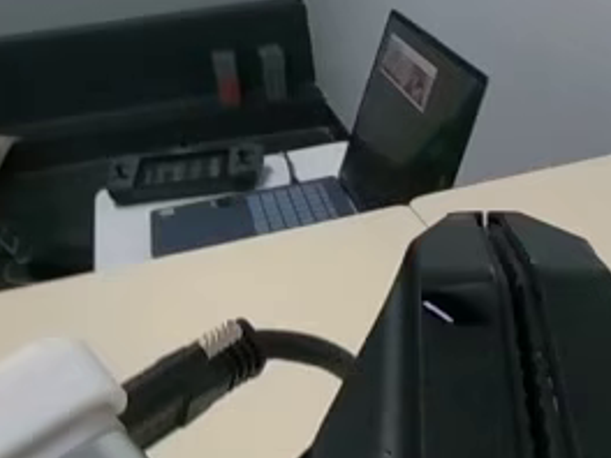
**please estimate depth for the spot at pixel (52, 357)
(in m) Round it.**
0.13

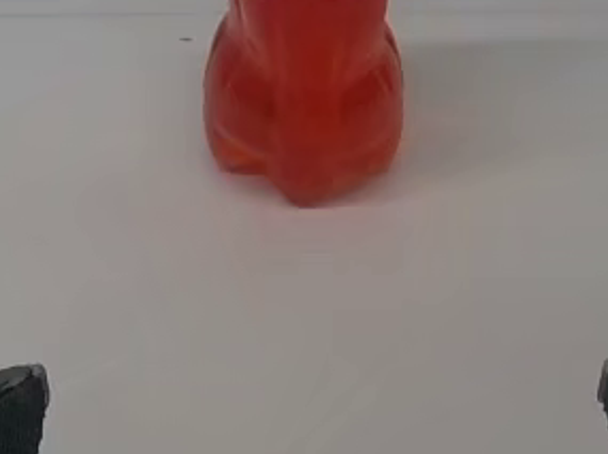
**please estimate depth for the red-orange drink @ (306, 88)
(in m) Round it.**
0.22

